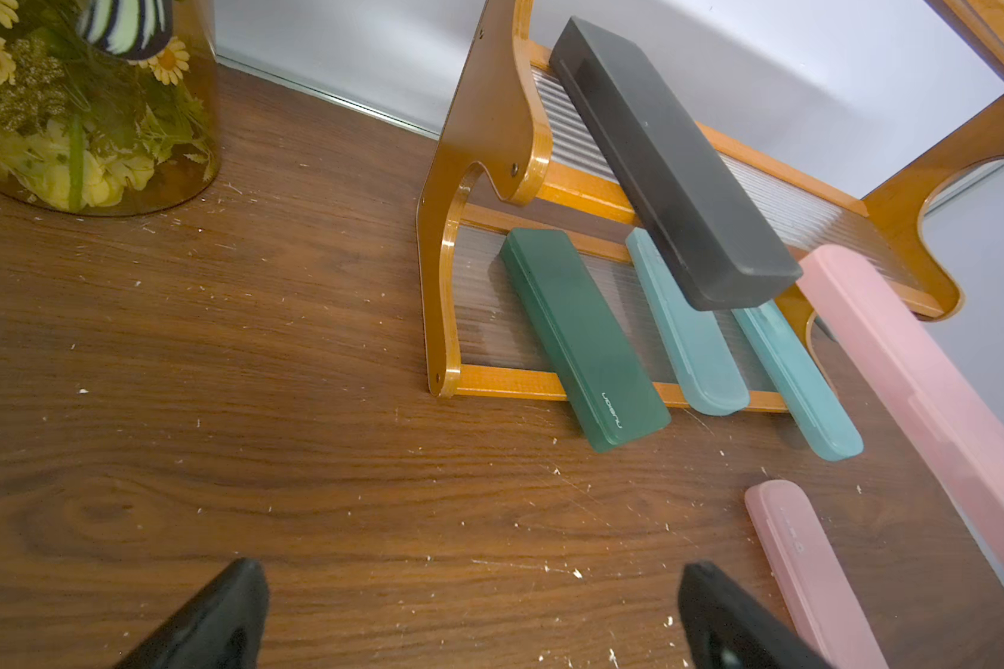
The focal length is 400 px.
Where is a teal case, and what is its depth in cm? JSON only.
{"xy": [622, 411], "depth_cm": 30.2}
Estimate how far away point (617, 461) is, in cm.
34.3
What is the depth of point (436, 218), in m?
0.317
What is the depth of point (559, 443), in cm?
32.6
